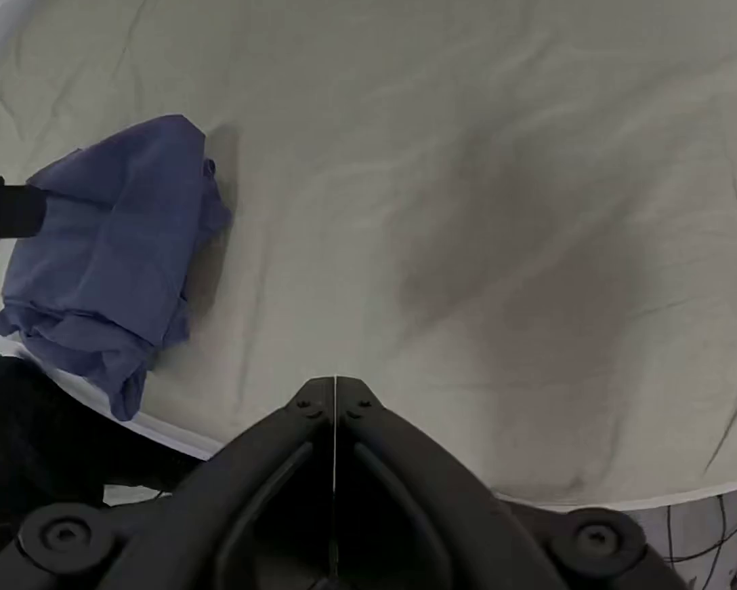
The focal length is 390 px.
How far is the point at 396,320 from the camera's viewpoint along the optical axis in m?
0.222

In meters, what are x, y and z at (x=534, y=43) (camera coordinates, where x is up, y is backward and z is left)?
(0.184, -0.234, -0.133)

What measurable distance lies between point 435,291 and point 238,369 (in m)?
0.131

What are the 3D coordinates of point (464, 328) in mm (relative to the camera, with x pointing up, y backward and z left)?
(-20, -212, -53)

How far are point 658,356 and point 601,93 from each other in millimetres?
178

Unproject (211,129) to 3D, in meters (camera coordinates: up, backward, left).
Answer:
(0.135, -0.284, 0.133)

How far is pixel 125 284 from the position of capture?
20.7 centimetres

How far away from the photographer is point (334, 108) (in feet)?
0.854

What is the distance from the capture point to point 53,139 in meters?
0.345

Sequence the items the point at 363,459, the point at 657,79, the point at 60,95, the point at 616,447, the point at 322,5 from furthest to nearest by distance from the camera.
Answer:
the point at 60,95, the point at 322,5, the point at 657,79, the point at 616,447, the point at 363,459

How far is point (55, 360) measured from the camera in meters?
0.197

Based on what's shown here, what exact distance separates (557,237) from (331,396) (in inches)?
6.80

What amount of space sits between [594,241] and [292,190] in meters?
0.198

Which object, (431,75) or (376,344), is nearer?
(376,344)

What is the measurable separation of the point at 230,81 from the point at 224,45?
0.060 meters

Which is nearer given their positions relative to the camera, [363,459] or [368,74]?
[363,459]

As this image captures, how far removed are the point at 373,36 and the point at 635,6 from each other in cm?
24.3

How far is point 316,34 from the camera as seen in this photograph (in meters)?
0.282

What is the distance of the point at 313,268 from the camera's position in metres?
0.238

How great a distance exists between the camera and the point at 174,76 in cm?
31.3

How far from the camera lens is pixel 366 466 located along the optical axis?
7.6 centimetres

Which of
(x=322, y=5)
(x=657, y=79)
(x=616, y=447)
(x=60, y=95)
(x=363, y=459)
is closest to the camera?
(x=363, y=459)
